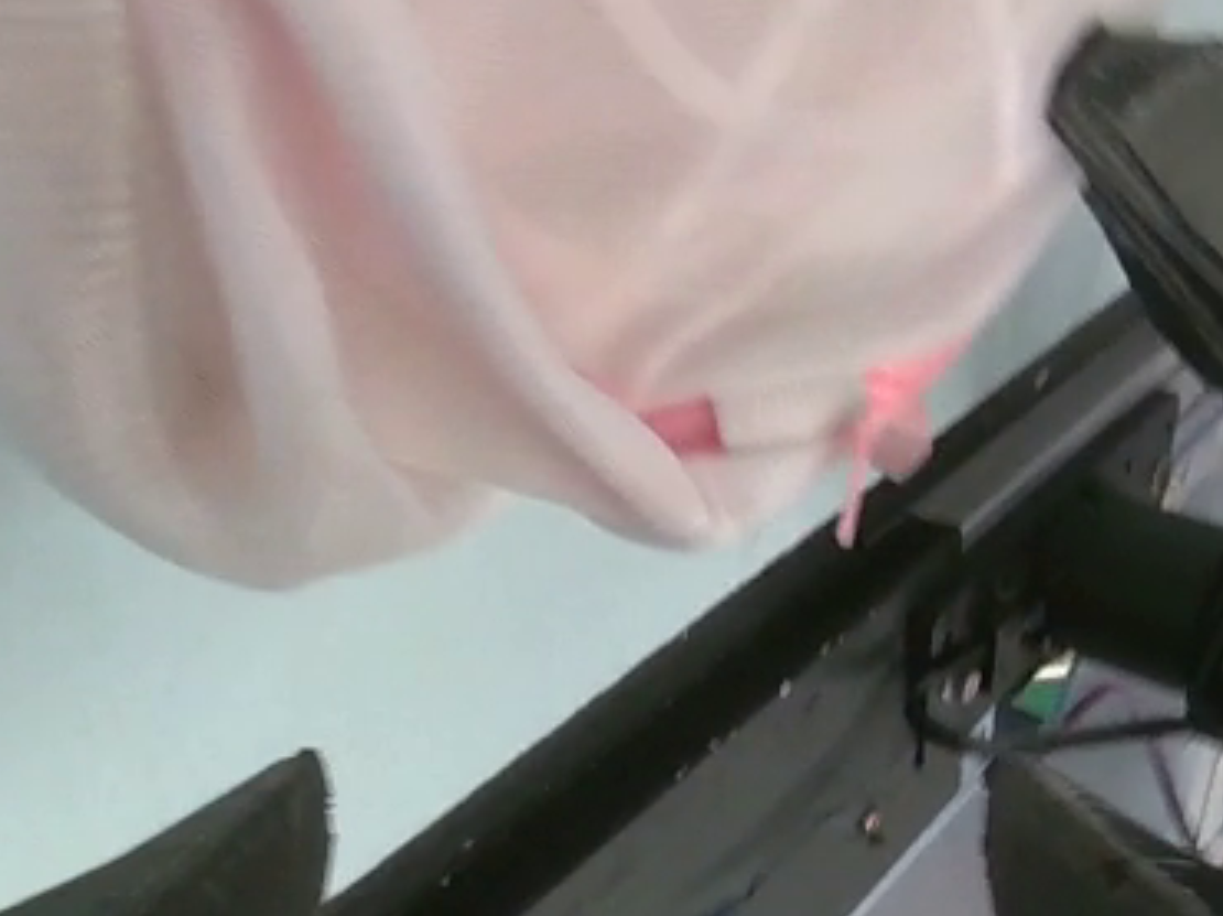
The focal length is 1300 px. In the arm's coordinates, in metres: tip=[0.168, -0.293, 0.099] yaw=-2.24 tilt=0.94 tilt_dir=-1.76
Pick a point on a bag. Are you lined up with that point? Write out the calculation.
Bag: pixel (262, 272)
Where the gripper would land if it went straight down: (190, 578)
Offset right in the picture ≈ -0.024 m (as if seen from straight overhead; perspective puts the point's pixel right of the landing spot)
Offset up in the picture ≈ 0.061 m
Picture right, in the arm's axes = (cos(yaw), sin(yaw)) = (cos(-2.24), sin(-2.24)) = (-0.620, -0.784)
Picture up, in the arm's axes = (-sin(yaw), cos(yaw)) = (0.784, -0.620)
Move = offset right × picture right + offset up × picture up = -0.024 × (-0.620, -0.784) + 0.061 × (0.784, -0.620) = (0.063, -0.019) m
Goal = tip + move = (0.168, -0.293) + (0.063, -0.019) = (0.231, -0.312) m
Distance to move = √(0.063² + (-0.019)²) = 0.066 m
Lined up (within 0.02 m)? 0.066 ≥ 0.02, so no
